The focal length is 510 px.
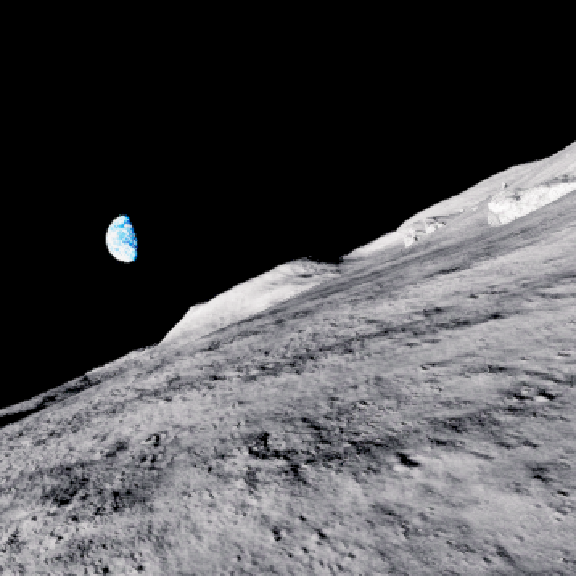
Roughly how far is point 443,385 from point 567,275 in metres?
14.2

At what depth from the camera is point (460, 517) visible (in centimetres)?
1303

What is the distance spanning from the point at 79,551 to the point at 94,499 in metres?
5.61

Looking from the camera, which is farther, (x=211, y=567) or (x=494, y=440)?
(x=494, y=440)

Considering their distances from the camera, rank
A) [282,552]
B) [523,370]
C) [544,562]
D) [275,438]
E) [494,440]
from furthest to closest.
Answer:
1. [275,438]
2. [523,370]
3. [494,440]
4. [282,552]
5. [544,562]

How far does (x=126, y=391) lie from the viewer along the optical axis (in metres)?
59.3

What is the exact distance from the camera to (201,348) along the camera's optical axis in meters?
72.9

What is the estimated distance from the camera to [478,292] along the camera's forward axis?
36245 mm

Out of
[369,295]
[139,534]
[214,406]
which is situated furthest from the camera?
[369,295]

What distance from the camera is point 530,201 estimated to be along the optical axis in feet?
263

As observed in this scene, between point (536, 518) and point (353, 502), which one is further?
point (353, 502)

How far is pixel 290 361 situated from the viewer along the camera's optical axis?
38.5 m

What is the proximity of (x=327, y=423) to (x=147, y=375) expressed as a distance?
48.8 metres

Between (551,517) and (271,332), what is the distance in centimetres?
4890

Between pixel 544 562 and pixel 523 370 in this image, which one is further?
pixel 523 370

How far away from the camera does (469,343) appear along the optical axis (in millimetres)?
26461

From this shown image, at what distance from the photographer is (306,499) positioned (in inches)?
659

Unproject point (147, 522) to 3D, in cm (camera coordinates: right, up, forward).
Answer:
(-558, -936, 1941)

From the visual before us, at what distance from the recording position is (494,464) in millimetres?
14968

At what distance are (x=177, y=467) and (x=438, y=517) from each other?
14.8m

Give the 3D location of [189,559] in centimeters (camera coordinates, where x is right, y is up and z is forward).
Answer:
(-318, -877, 1556)

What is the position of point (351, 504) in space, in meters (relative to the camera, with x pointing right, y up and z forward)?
(2.01, -6.91, 15.48)

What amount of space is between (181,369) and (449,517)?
49.1m
